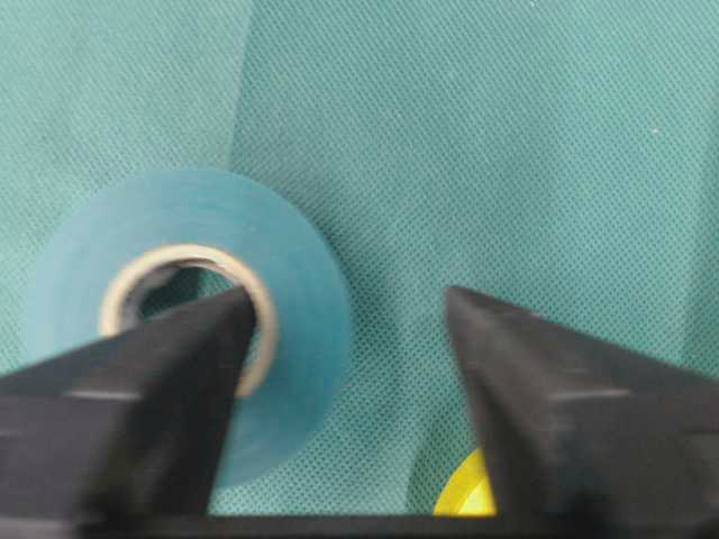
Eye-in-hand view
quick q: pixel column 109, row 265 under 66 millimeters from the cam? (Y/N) N
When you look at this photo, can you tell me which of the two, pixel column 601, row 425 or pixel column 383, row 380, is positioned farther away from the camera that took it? pixel column 383, row 380
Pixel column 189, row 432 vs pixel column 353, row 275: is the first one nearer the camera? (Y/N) Y
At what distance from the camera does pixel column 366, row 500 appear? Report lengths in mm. 176
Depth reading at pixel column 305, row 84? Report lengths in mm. 178
